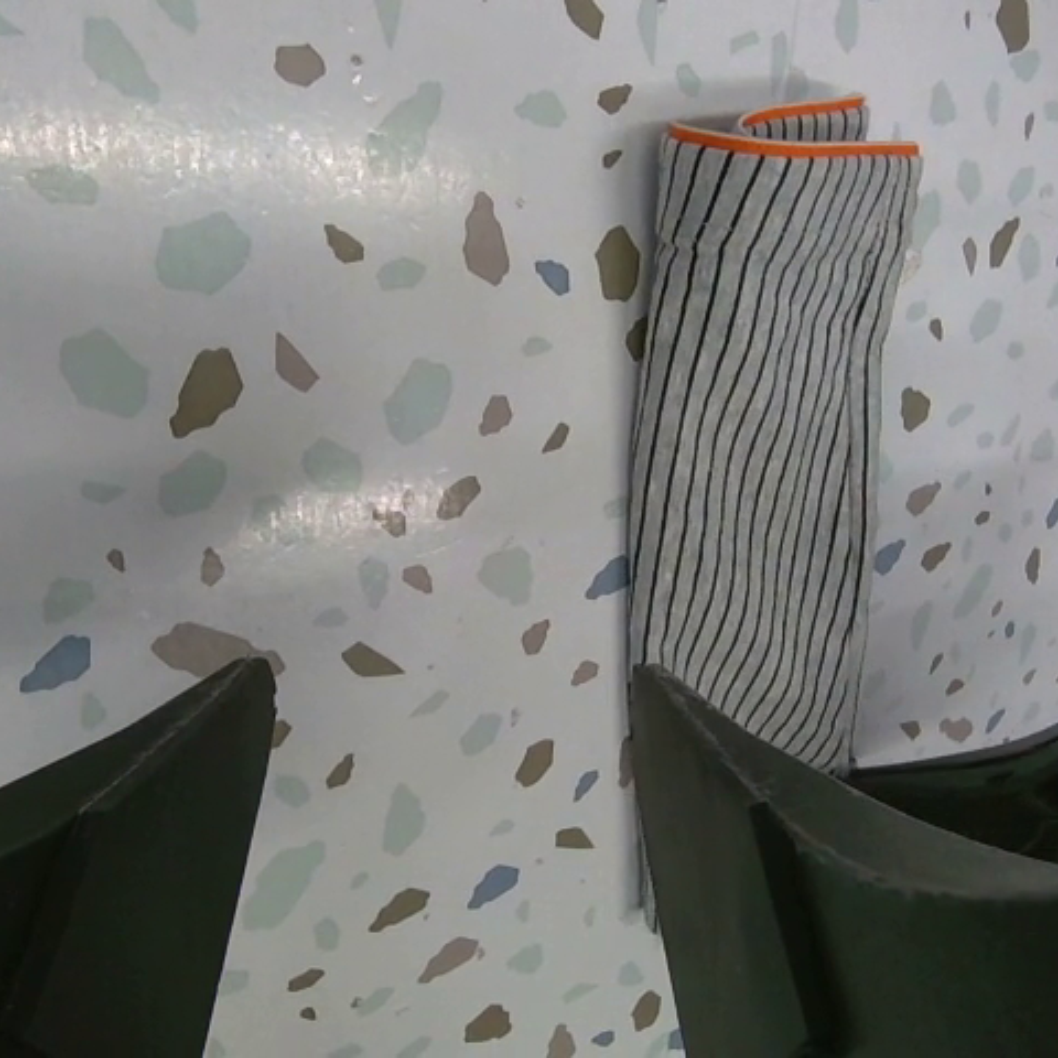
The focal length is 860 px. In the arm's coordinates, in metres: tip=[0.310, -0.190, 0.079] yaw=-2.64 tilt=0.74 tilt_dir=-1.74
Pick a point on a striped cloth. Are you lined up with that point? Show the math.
Striped cloth: pixel (783, 214)
Going straight down, the gripper lands at: (316, 567)
Error right in the picture ≈ 0.131 m
Error up in the picture ≈ 0.085 m
Picture right, in the arm's axes = (cos(yaw), sin(yaw)) = (cos(-2.64), sin(-2.64)) = (-0.877, -0.481)
Picture up, in the arm's axes = (-sin(yaw), cos(yaw)) = (0.481, -0.877)
Move = error right × picture right + error up × picture up = 0.131 × (-0.877, -0.481) + 0.085 × (0.481, -0.877) = (-0.074, -0.138) m
Target = tip + move = (0.310, -0.190) + (-0.074, -0.138) = (0.236, -0.328) m
Distance to move = √((-0.074)² + (-0.138)²) = 0.157 m
Lined up (within 0.02 m)? 0.157 ≥ 0.02, so no
